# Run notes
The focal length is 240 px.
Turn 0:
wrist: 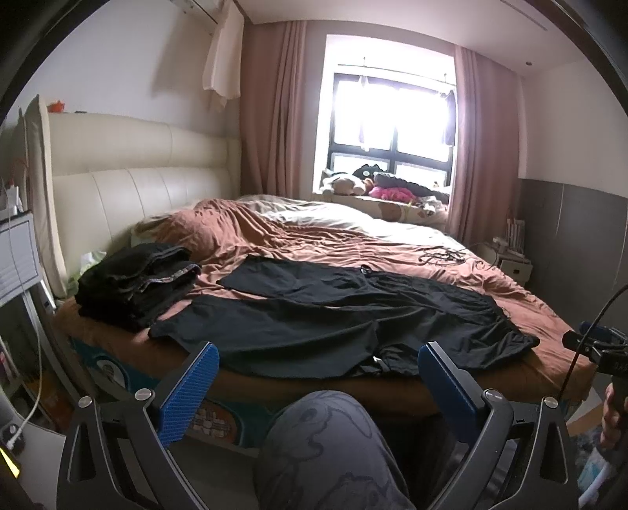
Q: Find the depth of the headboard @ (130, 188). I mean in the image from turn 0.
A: 0.766 meters
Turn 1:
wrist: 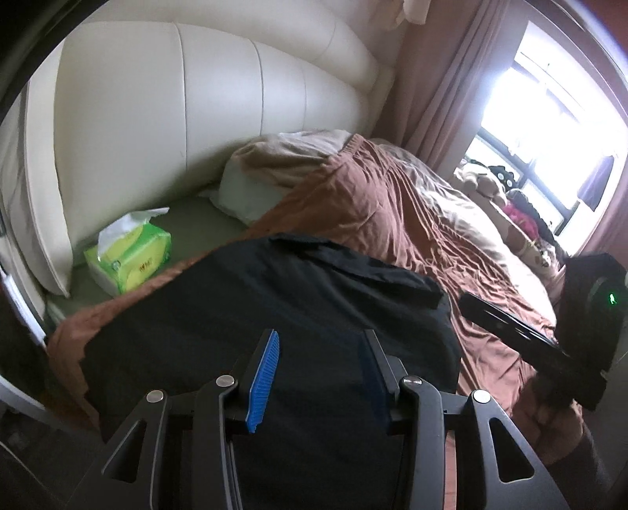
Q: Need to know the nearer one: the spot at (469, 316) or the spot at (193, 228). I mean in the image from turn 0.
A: The spot at (469, 316)
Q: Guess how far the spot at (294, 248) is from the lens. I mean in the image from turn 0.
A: 1.032 meters
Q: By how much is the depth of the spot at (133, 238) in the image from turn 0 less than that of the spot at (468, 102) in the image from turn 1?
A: 0.233 meters
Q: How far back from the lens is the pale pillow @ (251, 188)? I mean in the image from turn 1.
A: 0.452 meters
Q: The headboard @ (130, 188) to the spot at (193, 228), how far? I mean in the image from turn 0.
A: 0.420 meters
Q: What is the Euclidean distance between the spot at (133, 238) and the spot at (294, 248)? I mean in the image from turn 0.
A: 0.681 meters
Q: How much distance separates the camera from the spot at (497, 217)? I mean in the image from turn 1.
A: 1.272 meters
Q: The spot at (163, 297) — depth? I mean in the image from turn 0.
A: 0.471 meters
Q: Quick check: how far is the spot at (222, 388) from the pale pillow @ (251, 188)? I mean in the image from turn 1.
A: 0.449 meters
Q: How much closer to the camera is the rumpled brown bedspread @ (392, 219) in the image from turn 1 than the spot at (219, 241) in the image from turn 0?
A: 0.313 meters
